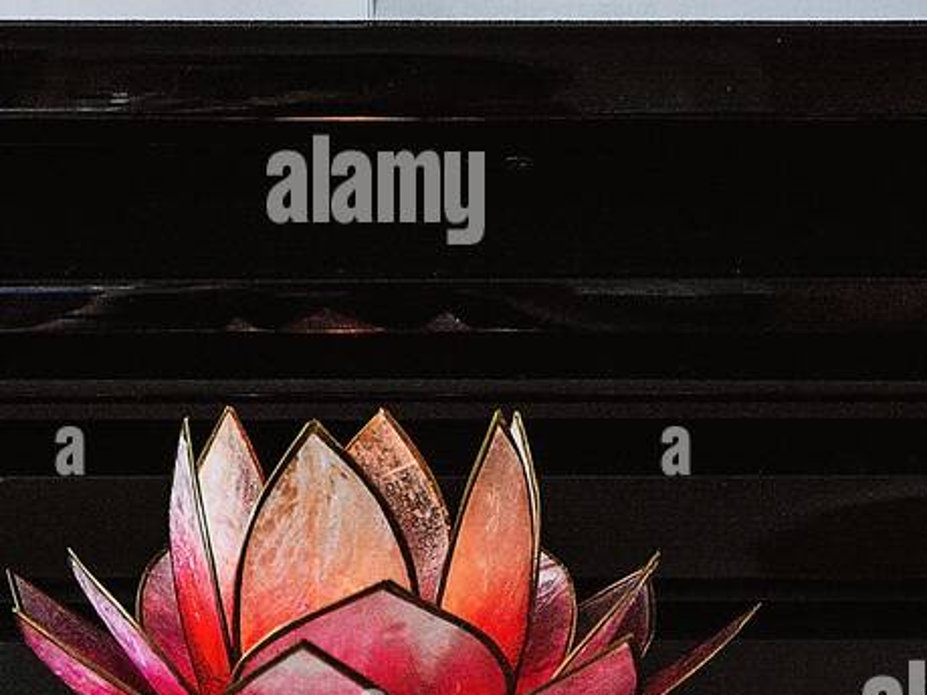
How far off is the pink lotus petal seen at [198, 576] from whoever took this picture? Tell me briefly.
Somewhere near 12.0 in.

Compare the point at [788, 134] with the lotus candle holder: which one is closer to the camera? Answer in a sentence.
Pretty sure it's the lotus candle holder.

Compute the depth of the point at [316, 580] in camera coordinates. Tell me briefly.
11.5 in, roughly.

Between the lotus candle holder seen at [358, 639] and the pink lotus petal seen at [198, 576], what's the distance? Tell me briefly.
About 1.3 in.

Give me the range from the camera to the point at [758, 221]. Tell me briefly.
Roughly 14.5 in from the viewpoint.

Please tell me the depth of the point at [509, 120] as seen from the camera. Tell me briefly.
Somewhere near 14.1 in.

